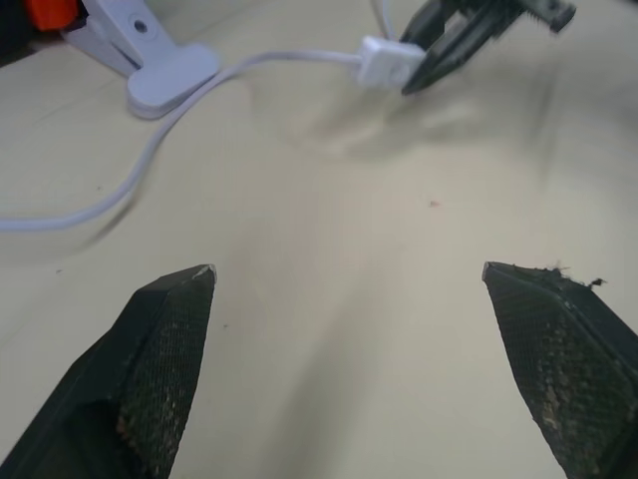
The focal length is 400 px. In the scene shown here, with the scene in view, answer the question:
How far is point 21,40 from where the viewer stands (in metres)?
0.26

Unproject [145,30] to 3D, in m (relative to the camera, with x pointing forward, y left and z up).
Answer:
(0.256, 0.115, 0.139)

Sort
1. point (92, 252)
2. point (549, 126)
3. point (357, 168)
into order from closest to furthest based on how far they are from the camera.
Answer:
point (92, 252) < point (357, 168) < point (549, 126)

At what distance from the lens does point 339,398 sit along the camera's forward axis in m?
0.19

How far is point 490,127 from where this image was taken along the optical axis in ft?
1.03

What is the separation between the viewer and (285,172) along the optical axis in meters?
0.26

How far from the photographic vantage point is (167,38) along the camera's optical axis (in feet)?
0.87

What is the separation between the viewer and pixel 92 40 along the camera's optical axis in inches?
10.30

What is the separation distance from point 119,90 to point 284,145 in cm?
12.0

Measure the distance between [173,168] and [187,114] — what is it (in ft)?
0.16

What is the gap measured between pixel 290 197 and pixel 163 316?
18.0cm

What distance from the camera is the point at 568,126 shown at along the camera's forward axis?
33.3 cm

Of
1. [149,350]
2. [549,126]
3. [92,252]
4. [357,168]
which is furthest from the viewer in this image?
[549,126]

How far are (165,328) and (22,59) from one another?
11.61 inches

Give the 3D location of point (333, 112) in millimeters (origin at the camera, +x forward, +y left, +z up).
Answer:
(292, -11, 96)

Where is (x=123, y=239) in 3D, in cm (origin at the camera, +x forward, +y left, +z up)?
(21.0, 10.5, 0.1)

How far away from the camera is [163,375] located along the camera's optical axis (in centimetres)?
6.9

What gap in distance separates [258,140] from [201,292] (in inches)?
7.47

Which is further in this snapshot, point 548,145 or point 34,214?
point 548,145

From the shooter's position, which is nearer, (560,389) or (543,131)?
(560,389)

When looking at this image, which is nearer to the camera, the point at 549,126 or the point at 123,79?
the point at 123,79

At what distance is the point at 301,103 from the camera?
0.29 meters

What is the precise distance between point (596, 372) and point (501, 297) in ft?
0.10
